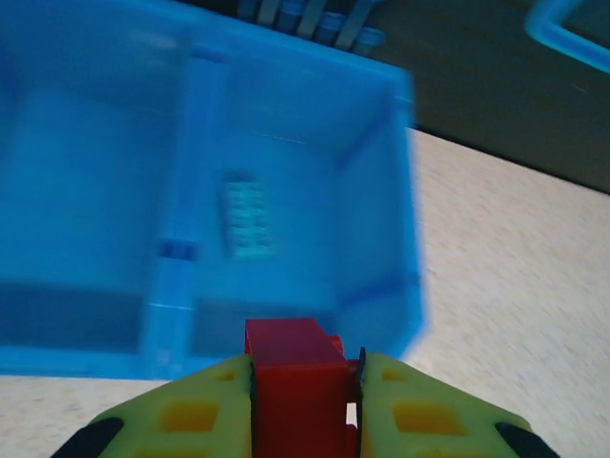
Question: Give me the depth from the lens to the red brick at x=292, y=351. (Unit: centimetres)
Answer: 8.4

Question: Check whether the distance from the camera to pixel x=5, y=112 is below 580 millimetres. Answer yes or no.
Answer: yes

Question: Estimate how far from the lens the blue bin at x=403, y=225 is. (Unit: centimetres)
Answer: 26.8

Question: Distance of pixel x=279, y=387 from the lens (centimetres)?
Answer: 7.6

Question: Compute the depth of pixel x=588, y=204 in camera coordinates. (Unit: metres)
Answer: 0.511

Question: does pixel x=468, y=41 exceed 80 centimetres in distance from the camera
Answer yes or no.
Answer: no

